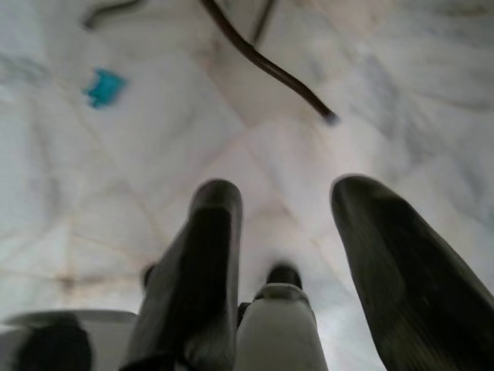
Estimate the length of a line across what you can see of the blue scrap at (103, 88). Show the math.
True span ~ 10.1 cm
Edge pixels: (94, 107), (113, 72)
Span in the image = sqrt((113 - 94)**2 + (107 - 72)**2) = 40 px
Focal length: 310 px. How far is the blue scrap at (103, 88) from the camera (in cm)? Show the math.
Depth = focal length * true span / span in the image = 310 * 10.1 / 40 = 78.3 cm
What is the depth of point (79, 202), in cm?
69.7
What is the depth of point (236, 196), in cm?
9.7
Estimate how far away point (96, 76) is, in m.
0.79
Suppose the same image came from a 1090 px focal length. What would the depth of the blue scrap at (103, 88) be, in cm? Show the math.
Depth = focal length * true span / span in the image = 1090 * 10.1 / 40 = 275.2 cm
